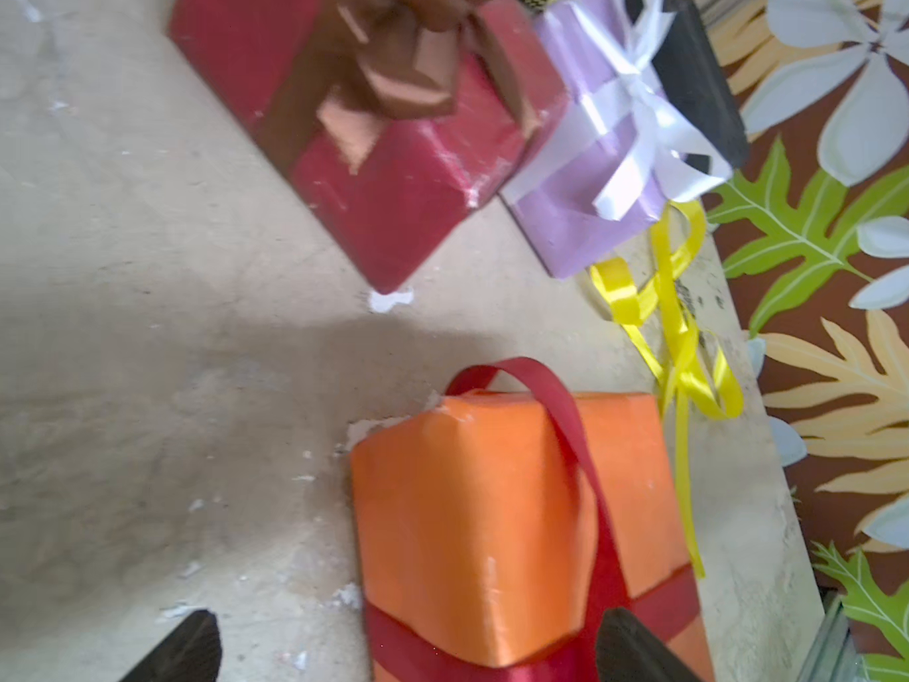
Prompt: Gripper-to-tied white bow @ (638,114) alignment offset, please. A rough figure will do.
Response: 134mm to the right, then 103mm up

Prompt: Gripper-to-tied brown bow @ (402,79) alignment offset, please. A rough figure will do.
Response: 4mm to the left, then 104mm up

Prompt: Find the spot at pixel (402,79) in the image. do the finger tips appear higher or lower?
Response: lower

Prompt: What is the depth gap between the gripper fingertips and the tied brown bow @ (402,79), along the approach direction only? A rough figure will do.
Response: 100mm

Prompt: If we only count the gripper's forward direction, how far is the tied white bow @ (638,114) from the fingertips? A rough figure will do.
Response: 246mm

